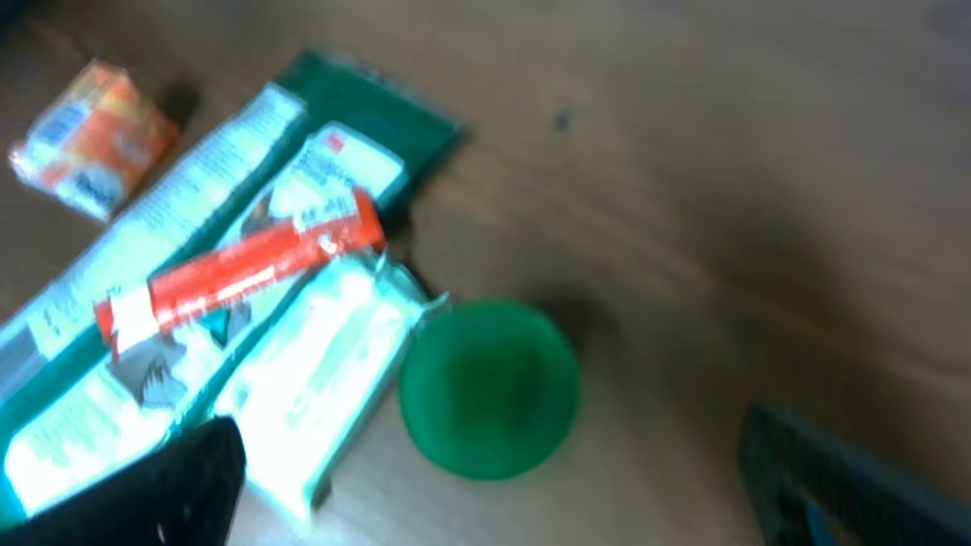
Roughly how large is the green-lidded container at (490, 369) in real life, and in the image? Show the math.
Physical span ~ 6.5 cm
Opposite edges: (399, 389), (580, 389)
Span in the image = 580 - 399 = 181 px
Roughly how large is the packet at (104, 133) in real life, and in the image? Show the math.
Physical span ~ 7.3 cm
Opposite edges: (51, 193), (140, 94)
Span in the image = sqrt((140 - 51)**2 + (193 - 94)**2) = 133 px
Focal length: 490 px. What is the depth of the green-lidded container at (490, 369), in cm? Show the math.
Distance = focal length * physical span / span in the image = 490 * 6.5 / 181 = 17.6 cm
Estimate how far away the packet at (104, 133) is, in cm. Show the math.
Distance = focal length * physical span / span in the image = 490 * 7.3 / 133 = 26.9 cm
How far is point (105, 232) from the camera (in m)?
0.30
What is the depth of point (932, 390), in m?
0.25
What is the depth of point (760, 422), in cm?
8.9
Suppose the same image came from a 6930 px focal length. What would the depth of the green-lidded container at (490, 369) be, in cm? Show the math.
Distance = focal length * physical span / span in the image = 6930 * 6.5 / 181 = 248.9 cm
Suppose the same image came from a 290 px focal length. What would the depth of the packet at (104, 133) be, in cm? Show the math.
Distance = focal length * physical span / span in the image = 290 * 7.3 / 133 = 15.9 cm
